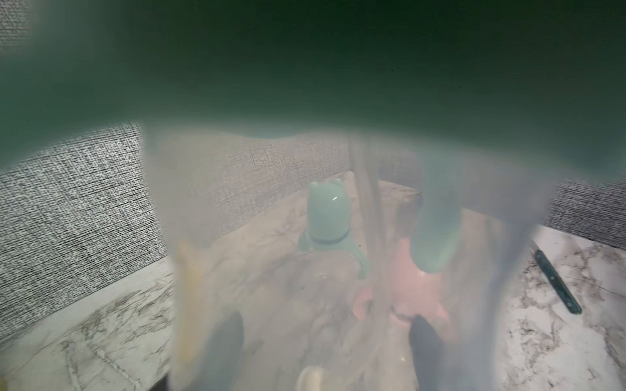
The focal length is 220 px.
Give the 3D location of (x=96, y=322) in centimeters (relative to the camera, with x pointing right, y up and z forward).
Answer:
(-34.5, -17.7, 33.6)

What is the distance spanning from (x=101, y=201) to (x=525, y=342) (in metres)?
0.716

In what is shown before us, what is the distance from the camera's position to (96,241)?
0.425m

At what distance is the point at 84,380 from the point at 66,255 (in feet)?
0.799

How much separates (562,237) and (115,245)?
2.911 ft

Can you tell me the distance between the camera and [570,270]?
36.0 cm

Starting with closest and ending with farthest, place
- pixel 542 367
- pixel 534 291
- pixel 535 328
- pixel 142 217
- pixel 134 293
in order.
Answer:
pixel 542 367 < pixel 535 328 < pixel 534 291 < pixel 134 293 < pixel 142 217

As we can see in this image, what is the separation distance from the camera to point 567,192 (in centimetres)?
36.4

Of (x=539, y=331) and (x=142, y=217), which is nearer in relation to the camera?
(x=539, y=331)

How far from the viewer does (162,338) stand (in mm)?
309

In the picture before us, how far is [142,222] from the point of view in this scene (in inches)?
18.32

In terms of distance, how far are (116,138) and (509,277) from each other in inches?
28.51

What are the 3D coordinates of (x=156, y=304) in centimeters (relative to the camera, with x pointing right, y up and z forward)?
(-26.5, -16.1, 35.4)

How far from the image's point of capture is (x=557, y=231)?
17.22 inches

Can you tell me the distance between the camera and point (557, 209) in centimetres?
40.0

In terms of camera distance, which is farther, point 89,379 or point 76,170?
point 76,170

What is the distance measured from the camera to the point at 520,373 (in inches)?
9.96

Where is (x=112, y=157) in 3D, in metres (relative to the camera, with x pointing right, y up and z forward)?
(-0.396, 0.073, 0.416)

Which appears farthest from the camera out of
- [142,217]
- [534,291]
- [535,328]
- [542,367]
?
[142,217]

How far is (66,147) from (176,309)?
32.8 centimetres

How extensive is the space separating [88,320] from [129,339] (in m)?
0.094

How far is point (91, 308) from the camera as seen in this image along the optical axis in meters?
0.356

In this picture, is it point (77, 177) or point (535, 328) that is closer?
point (535, 328)
